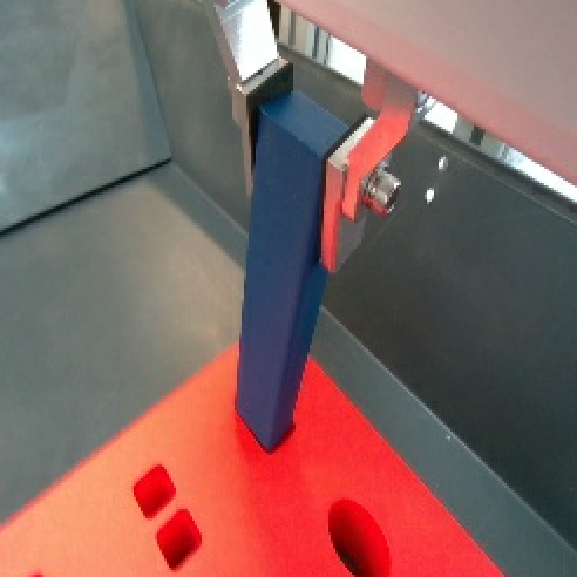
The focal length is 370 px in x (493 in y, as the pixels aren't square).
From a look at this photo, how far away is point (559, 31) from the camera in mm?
56

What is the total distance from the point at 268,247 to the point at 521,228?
0.620ft

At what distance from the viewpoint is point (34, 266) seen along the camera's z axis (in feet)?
1.138

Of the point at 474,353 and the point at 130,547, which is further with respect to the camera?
the point at 474,353

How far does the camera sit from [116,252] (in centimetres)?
37.0

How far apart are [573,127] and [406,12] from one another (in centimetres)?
3.2

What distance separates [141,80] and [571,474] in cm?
52.5

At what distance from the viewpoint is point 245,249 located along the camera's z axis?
0.396 m

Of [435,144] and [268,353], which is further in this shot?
[435,144]

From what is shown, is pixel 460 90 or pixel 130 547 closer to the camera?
pixel 460 90

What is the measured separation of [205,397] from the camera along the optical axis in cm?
23.1

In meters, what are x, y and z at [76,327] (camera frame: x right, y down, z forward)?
(-0.184, 0.025, 0.312)

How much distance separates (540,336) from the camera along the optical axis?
247 mm

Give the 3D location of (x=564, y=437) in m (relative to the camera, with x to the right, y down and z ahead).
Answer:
(0.185, 0.075, 0.247)

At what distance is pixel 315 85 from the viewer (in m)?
0.326

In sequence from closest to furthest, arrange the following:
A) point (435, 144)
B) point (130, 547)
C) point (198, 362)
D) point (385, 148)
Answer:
point (385, 148)
point (130, 547)
point (435, 144)
point (198, 362)

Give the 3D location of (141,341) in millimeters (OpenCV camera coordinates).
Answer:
(-126, 34, 311)

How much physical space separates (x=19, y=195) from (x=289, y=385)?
35.7 centimetres

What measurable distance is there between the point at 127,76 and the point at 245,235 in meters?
0.224

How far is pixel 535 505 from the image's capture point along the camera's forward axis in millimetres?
264

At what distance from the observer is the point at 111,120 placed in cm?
43.7

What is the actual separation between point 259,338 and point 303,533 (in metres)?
0.082

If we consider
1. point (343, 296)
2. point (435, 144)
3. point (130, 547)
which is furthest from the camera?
point (343, 296)
